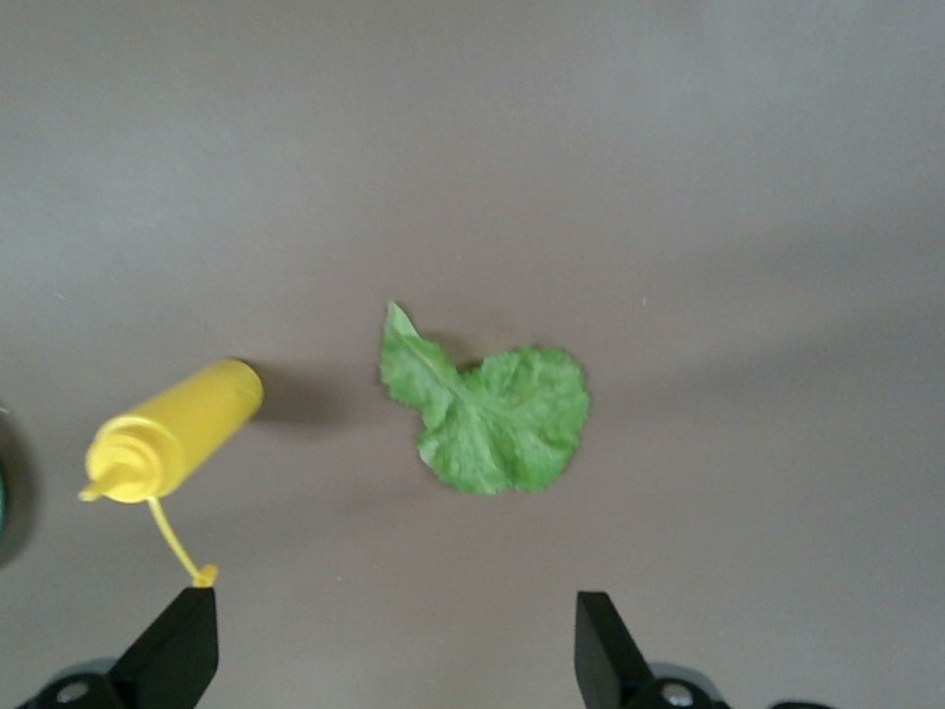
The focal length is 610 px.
the green lettuce leaf @ 486,413 left-right offset from the fingertips: Right: 45 mm
gripper-frame up/down to the green lettuce leaf @ 486,413: Up: 6 mm
forward distance from the gripper tips along the gripper's axis to the green lettuce leaf @ 486,413: 273 mm
